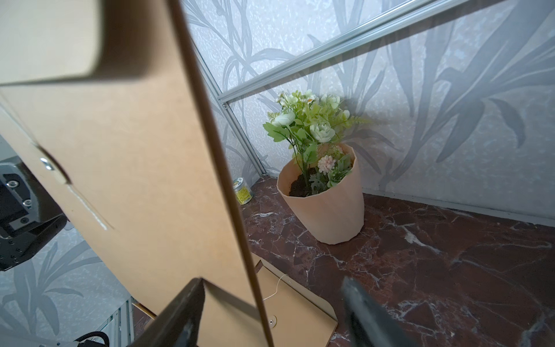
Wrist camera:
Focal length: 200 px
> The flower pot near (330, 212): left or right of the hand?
Right, no doubt.
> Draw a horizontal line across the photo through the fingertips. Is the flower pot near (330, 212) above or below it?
In the photo, the flower pot near (330, 212) is above the fingertips.
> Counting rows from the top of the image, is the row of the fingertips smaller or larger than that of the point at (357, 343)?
The row number is smaller for the fingertips.
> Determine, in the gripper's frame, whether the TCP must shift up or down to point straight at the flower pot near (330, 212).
Move the gripper down.
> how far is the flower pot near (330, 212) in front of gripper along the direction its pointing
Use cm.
28.2 centimetres or so.
